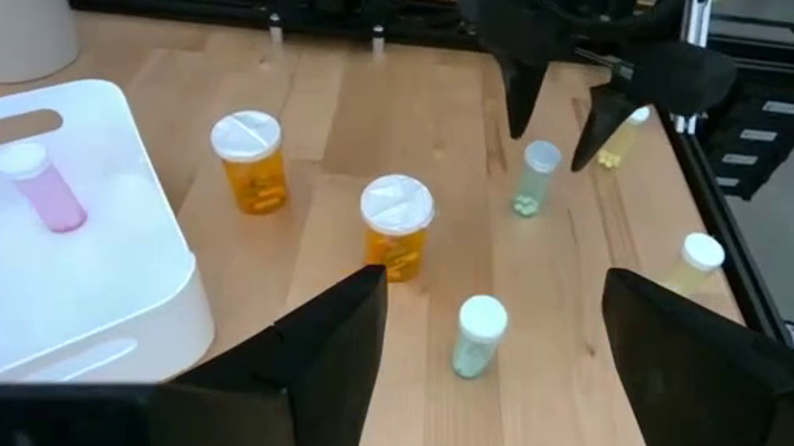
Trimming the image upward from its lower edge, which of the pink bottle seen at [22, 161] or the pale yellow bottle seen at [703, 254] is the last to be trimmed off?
the pink bottle
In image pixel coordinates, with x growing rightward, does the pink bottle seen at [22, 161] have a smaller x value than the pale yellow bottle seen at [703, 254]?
yes
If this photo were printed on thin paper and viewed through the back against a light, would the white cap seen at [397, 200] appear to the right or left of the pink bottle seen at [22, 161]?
left
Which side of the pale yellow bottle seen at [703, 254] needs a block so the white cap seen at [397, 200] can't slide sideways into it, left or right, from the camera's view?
left
